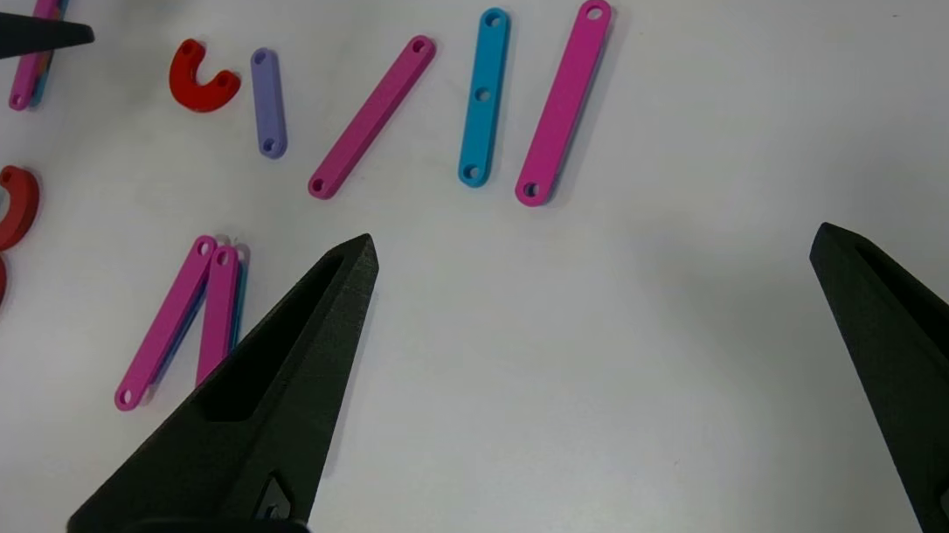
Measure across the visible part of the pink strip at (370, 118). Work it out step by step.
Actual size ≈ 12.9 cm
Opposite edges: (314, 197), (428, 39)
Apparent size = √((428 − 314)² + (197 − 39)²) = 195 px
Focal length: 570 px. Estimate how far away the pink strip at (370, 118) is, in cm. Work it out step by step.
Depth = focal length × actual size / apparent size = 570 × 12.9 / 195 = 37.7 cm
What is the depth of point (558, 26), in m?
0.355
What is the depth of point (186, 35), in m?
0.449
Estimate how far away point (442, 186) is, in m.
0.356
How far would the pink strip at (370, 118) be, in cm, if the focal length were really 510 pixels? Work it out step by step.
Depth = focal length × actual size / apparent size = 510 × 12.9 / 195 = 33.7 cm
